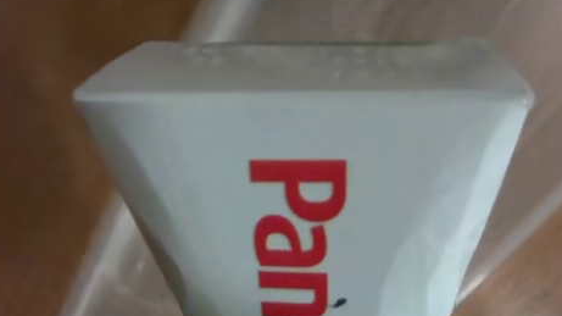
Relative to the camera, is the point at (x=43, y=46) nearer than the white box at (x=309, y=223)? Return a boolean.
false

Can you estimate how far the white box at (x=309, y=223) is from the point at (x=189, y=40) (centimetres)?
17.5 cm or so.

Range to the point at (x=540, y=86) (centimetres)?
The camera is 21.3 cm from the point at (x=540, y=86).

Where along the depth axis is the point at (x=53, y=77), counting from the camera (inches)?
Roughly 8.5 in from the viewpoint.

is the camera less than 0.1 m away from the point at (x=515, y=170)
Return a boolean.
false

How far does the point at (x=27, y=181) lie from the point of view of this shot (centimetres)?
Depth: 24.2 cm.

